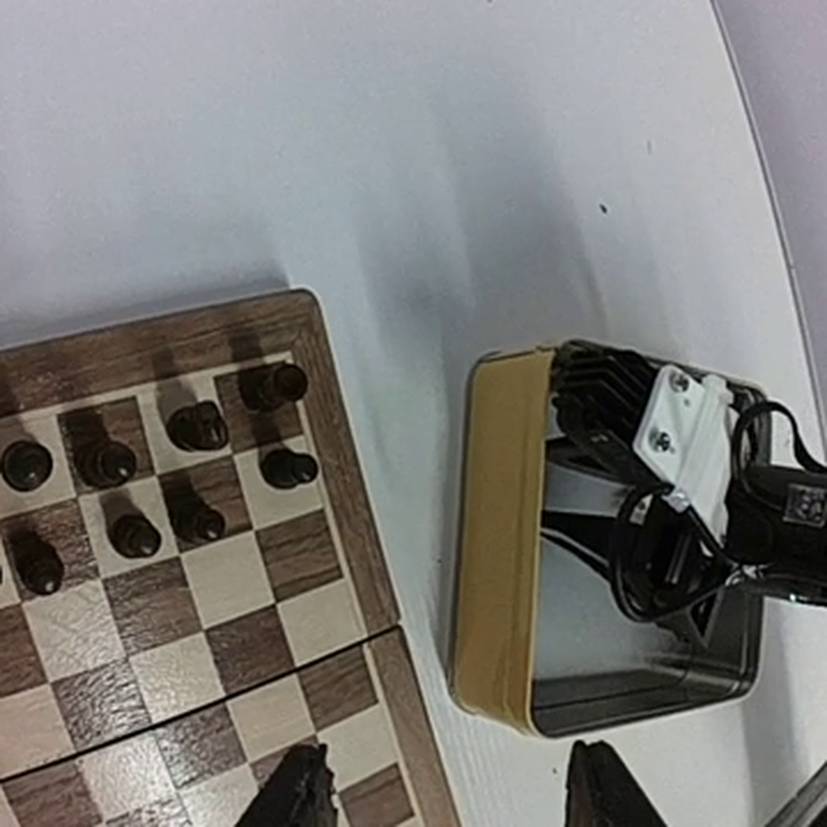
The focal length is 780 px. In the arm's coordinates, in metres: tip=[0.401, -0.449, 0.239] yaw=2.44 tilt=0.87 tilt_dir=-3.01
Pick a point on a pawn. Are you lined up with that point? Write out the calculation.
Pawn: pixel (286, 469)
Where the gripper would land if lowered straight down: (102, 599)
Offset right in the image ~ 0.064 m
Offset up in the image ~ 0.049 m
Image right, in the arm's axes = (cos(yaw), sin(yaw)) = (cos(2.44), sin(2.44)) = (-0.764, 0.645)
Image up, in the arm's axes = (-sin(yaw), cos(yaw)) = (-0.645, -0.764)
Move = offset right * image right + offset up * image up = 0.064 * (-0.764, 0.645) + 0.049 * (-0.645, -0.764) = (-0.081, 0.004) m
New position = tip + move = (0.401, -0.449) + (-0.081, 0.004) = (0.320, -0.445) m
Distance to move = sqrt((-0.081)**2 + 0.004**2) = 0.081 m
Lined up (within 0.02 m)? 0.081 >= 0.02, so no
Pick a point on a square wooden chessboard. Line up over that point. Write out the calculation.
Square wooden chessboard: pixel (10, 763)
Where the gripper would land if lowered straight down: (102, 599)
Offset right in the image ~ -0.036 m
Offset up in the image ~ -0.061 m
Image right, in the arm's axes = (cos(yaw), sin(yaw)) = (cos(2.44), sin(2.44)) = (-0.764, 0.645)
Image up, in the arm's axes = (-sin(yaw), cos(yaw)) = (-0.645, -0.764)
Move = offset right * image right + offset up * image up = -0.036 * (-0.764, 0.645) + (-0.061) * (-0.645, -0.764) = (0.067, 0.023) m
New position = tip + move = (0.401, -0.449) + (0.067, 0.023) = (0.468, -0.426) m
Distance to move = sqrt(0.067**2 + 0.023**2) = 0.071 m
Lined up already (within 0.02 m)? 0.071 >= 0.02, so no
